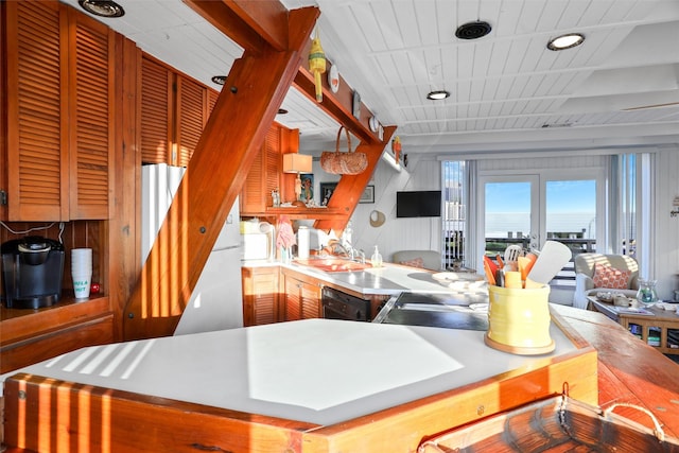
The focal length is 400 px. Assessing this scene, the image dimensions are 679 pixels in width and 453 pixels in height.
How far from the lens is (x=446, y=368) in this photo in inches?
36.9

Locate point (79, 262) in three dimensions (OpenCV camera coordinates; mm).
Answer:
(-1333, 185, 2057)

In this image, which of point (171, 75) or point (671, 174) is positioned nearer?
point (171, 75)

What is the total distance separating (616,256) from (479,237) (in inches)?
75.2

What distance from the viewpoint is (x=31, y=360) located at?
1.75m

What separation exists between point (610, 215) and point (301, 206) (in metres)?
4.96

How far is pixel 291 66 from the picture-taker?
6.32ft

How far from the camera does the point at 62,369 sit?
94 centimetres

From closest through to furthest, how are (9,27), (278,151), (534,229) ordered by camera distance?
(9,27) → (278,151) → (534,229)

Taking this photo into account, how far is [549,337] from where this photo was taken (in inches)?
41.2

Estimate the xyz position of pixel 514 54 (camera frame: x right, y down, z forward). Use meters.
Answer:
(1.10, -1.08, 2.53)

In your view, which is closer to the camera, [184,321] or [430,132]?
[184,321]

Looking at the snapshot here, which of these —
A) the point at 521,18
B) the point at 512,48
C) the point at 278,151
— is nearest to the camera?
the point at 521,18

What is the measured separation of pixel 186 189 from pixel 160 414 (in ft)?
5.26

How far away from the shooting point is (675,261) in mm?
5910

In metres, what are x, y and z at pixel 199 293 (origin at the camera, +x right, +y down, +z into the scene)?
(-0.95, 0.46, 2.74)

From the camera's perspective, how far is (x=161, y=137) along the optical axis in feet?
8.62

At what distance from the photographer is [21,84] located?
172 cm

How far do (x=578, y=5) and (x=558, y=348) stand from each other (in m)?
1.75

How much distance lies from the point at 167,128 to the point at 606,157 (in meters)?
6.23

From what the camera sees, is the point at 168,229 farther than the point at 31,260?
Yes

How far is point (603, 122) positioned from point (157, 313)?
5.27m

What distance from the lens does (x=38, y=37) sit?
1.79 m
